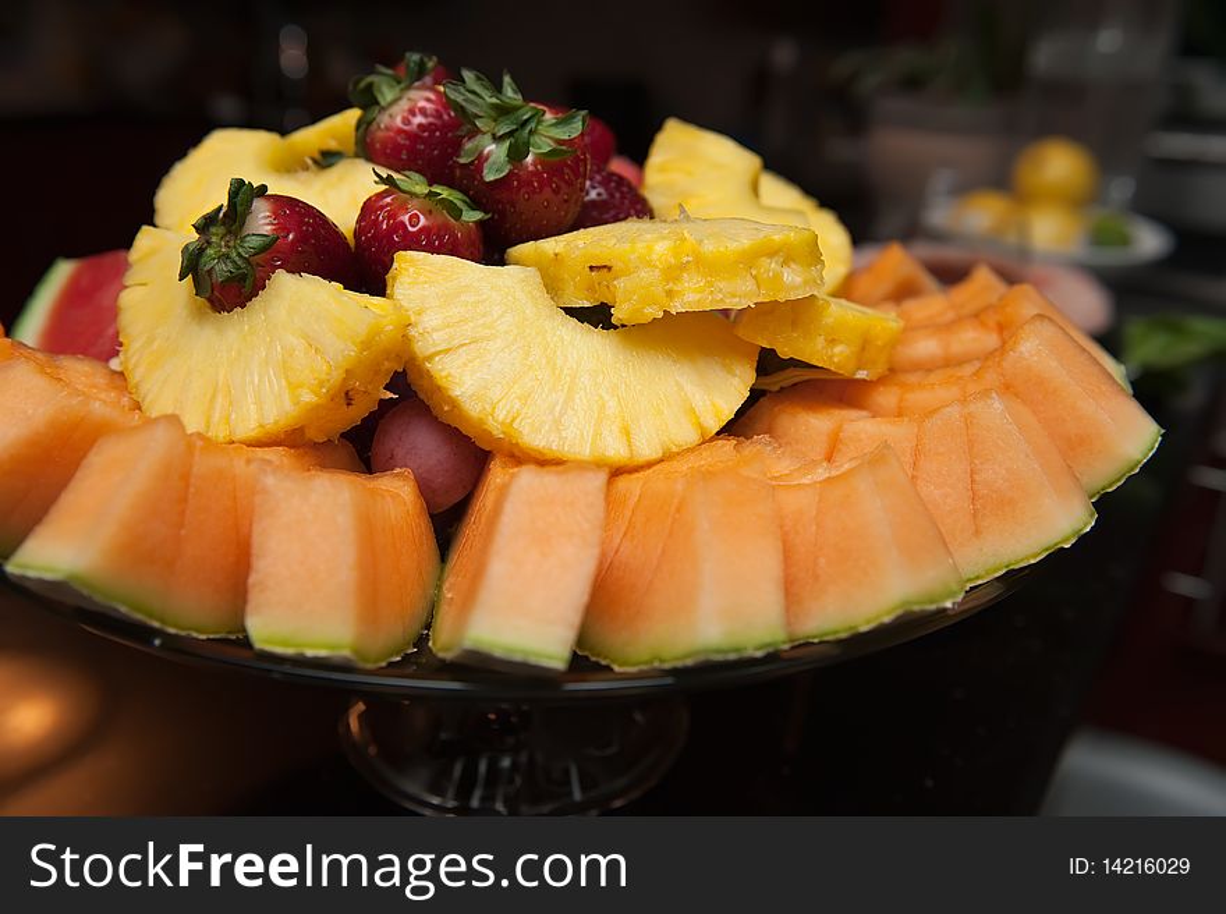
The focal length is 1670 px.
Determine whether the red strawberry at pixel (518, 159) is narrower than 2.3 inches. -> yes
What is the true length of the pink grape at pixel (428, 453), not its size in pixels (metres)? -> 0.028 metres
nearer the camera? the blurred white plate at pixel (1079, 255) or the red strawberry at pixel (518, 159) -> the red strawberry
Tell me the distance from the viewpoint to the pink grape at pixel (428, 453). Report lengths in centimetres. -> 41.7 centimetres
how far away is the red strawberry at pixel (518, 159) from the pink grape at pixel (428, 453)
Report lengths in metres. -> 0.082 metres
